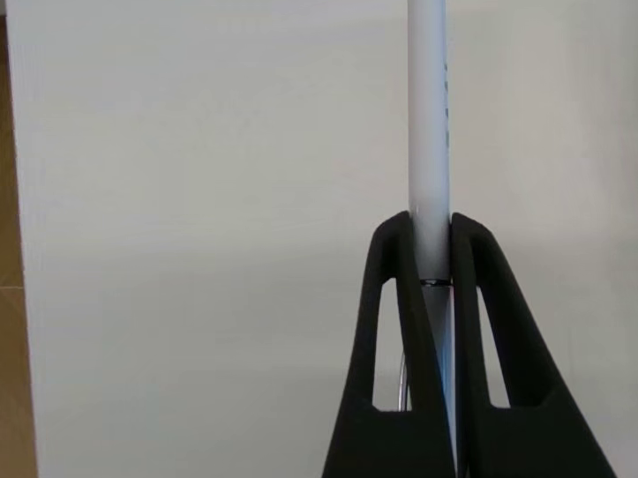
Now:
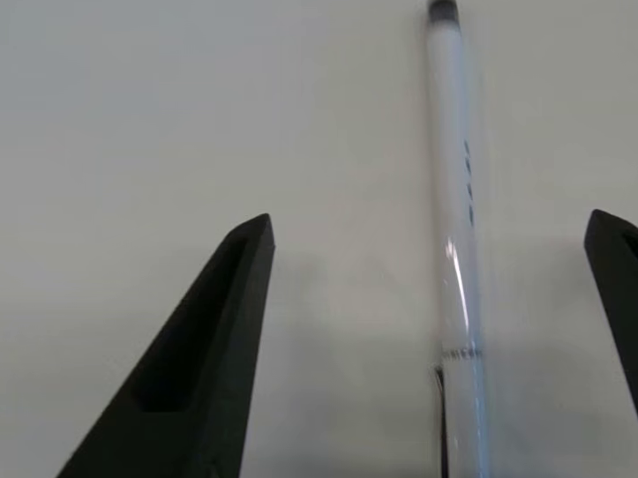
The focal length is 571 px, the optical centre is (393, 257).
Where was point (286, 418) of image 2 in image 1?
[321, 321]
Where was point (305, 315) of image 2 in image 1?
[325, 250]
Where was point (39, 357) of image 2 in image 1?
[148, 297]
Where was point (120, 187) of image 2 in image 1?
[179, 171]
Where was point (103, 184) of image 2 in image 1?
[167, 170]
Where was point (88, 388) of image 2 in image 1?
[185, 314]
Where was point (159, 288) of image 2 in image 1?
[220, 242]
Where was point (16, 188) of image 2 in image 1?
[105, 179]
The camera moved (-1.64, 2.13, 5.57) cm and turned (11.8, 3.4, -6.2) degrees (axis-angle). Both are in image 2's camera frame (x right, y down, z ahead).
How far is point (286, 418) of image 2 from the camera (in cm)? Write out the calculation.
In image 1: (321, 321)
Lens distortion: small
Corrected for the turn = (321, 321) rotated by (-11.8, -3.4, 6.2) degrees = (269, 435)
Shift in x = 269 - 286 = -17 px
Pixels from centre = 269 - 393 = -124 px
Depth = (focal length · move right - pixels from centre · move ahead) / shift = (571 · (-1.64) - (-124) · 5.57) / (-17) = (-936.44 - (-690.68)) / (-17) = -245.76 / (-17) = 14.5 cm
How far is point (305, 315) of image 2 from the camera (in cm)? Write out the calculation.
In image 1: (325, 250)
Lens distortion: small
Corrected for the turn = (325, 250) rotated by (-11.8, -3.4, 6.2) degrees = (283, 360)
Shift in y = 360 - 315 = 45 px
Pixels from centre = 360 - 257 = 103 px
Depth = (focal length · move down - pixels from centre · move ahead) / shift = (571 · 2.13 - 103 · 5.57) / 45 = (1216.23 - 573.71) / 45 = 642.52 / 45 = 14.3 cm
